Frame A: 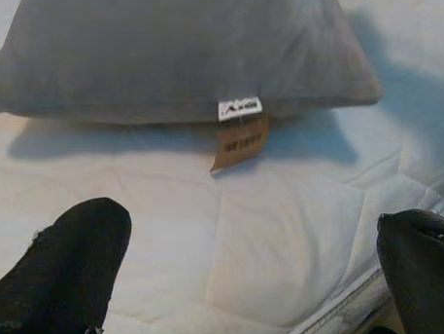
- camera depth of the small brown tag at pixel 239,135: 29 cm
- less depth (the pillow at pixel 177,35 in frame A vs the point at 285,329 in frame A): The pillow at pixel 177,35 in frame A
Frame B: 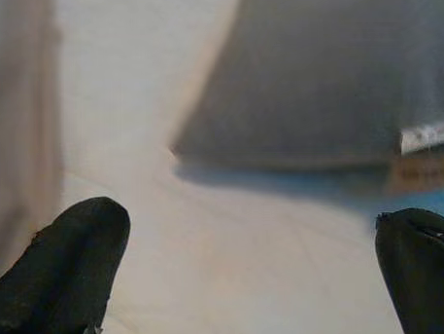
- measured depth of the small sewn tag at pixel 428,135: 23 cm
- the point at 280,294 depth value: 27 cm
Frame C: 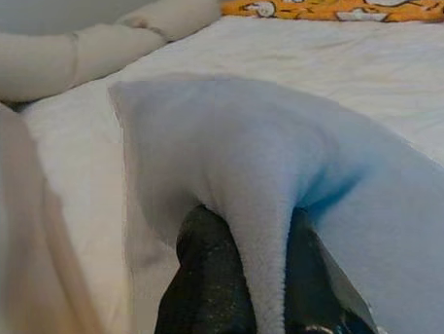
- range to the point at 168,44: 111 cm
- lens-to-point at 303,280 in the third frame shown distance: 6 cm
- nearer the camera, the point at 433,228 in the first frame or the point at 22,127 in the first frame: The point at 433,228 in the first frame
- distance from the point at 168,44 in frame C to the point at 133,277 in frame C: 83 cm
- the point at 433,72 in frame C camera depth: 62 cm
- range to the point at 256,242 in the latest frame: 7 cm
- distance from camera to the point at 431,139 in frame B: 23 cm
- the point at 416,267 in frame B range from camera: 8 cm
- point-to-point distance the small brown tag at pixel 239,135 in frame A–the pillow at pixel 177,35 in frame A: 8 cm
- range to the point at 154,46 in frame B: 48 cm
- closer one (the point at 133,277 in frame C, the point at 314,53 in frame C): The point at 133,277 in frame C
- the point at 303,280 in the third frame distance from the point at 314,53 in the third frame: 80 cm
